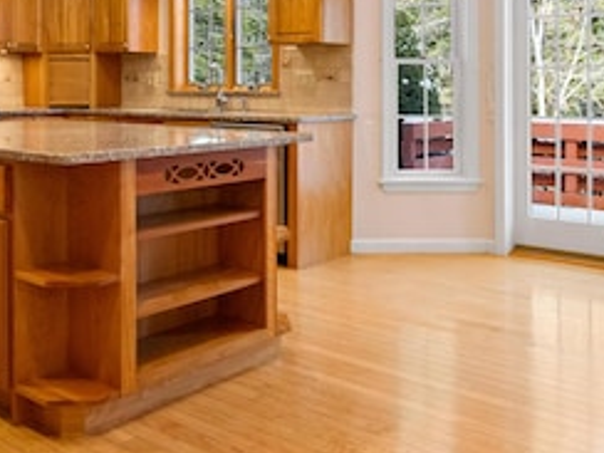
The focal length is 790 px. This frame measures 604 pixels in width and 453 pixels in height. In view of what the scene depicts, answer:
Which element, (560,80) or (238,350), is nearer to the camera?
(238,350)

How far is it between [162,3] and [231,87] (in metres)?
1.02

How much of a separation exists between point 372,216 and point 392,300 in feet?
4.09

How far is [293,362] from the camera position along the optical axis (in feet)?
11.0

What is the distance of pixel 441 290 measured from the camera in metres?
4.53

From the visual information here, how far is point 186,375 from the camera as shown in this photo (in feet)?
9.64

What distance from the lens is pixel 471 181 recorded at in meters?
5.47

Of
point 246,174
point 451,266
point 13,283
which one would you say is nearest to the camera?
point 13,283

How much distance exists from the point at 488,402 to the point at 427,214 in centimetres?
259

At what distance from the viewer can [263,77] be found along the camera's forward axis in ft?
19.0

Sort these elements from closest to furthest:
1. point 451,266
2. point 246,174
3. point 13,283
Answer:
1. point 13,283
2. point 246,174
3. point 451,266

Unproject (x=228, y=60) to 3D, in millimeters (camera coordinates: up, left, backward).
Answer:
(1275, 566, -5901)

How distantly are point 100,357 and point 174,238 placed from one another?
62 centimetres

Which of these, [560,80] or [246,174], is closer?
[246,174]

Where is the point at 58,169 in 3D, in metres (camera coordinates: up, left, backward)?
(0.20, 0.84, -2.63)

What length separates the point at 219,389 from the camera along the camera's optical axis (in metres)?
3.03

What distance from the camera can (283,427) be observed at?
2741 mm

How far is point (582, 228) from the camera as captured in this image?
541 cm

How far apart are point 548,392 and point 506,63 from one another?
281 cm

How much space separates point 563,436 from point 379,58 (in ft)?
10.3

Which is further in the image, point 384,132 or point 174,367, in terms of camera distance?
point 384,132

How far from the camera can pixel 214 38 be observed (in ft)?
19.8

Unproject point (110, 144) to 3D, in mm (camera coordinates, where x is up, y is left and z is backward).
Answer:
(277, 653, -2599)
